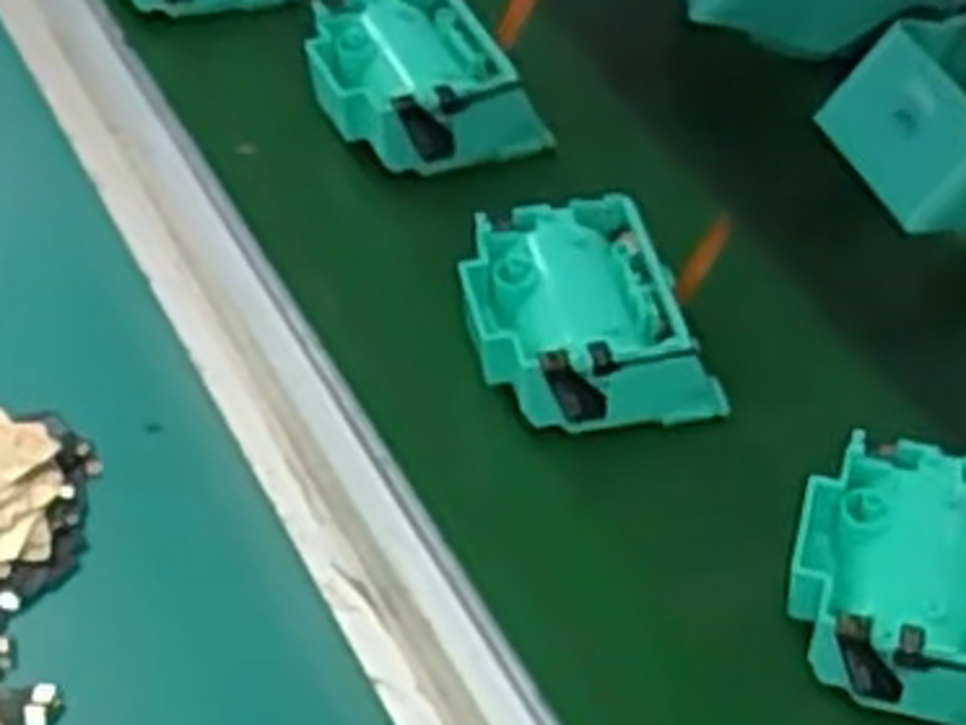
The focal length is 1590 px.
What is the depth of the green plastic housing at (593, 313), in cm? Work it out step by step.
Edges: (476, 213), (727, 413)
Physical size ≈ 10.7 cm
Size in the image = √((727 − 476)² + (413 − 213)²) = 321 px
Distance from the camera = focal length × physical size ÷ size in the image = 1590 × 10.7 ÷ 321 = 53.0 cm
